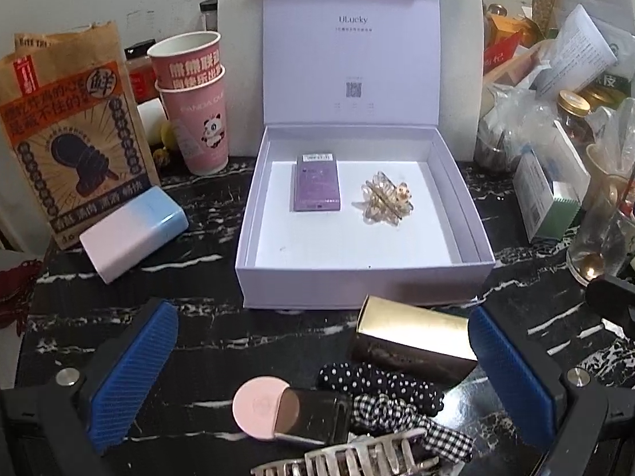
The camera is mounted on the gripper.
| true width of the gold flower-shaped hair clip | 5 centimeters. |
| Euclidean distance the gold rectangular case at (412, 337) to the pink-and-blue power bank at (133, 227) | 30 centimeters. |
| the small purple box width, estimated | 5 centimeters. |
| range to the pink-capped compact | 22 centimeters. |
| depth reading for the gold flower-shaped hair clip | 38 centimeters. |
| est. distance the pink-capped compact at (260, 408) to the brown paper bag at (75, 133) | 32 centimeters. |
